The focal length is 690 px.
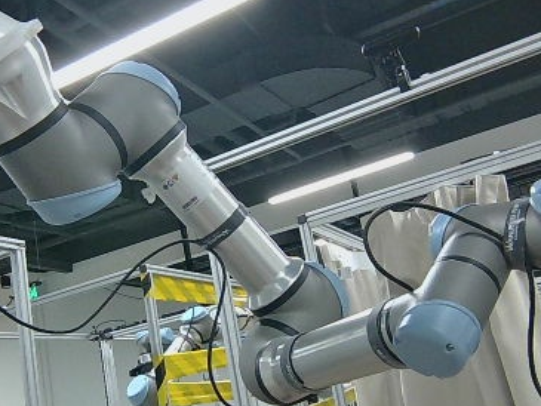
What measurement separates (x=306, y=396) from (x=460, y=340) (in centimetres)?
30.8

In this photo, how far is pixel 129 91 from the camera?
94.0 cm

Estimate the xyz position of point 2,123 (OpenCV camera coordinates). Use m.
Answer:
(-0.321, -0.095, 0.814)

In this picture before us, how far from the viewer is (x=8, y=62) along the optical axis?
2.589ft

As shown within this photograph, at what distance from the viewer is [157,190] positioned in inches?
38.86

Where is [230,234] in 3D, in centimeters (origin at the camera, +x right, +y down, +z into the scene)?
(-5.9, 4.7, 101.0)

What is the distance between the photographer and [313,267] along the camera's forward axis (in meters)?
1.068

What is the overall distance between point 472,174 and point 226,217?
115.3cm

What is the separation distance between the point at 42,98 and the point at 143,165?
0.170 meters

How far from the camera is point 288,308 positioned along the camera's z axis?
1016mm

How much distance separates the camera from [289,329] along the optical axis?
998mm

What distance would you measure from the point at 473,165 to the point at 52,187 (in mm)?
1391

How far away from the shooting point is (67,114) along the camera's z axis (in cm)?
87.0

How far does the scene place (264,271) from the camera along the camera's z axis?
3.376 feet

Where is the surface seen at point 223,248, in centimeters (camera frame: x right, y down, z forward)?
(-7.1, 6.7, 101.6)

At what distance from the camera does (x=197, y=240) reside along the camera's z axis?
103.0 cm

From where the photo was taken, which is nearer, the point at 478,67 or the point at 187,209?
the point at 187,209

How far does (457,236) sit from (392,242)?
1.343 meters

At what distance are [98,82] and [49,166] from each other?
0.533 ft
